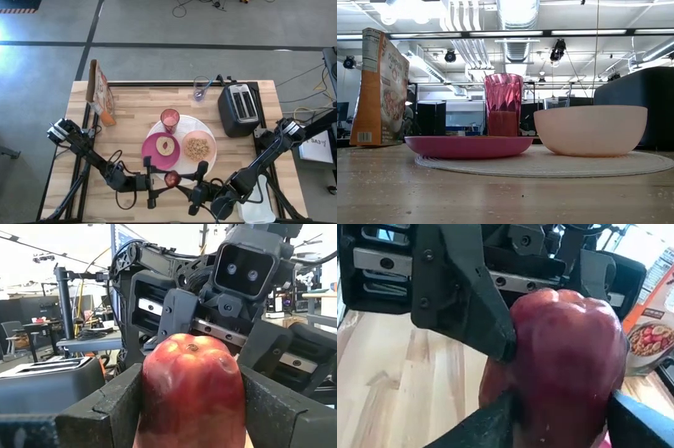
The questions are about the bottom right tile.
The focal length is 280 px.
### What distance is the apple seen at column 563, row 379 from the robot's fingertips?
Roughly 0.017 metres

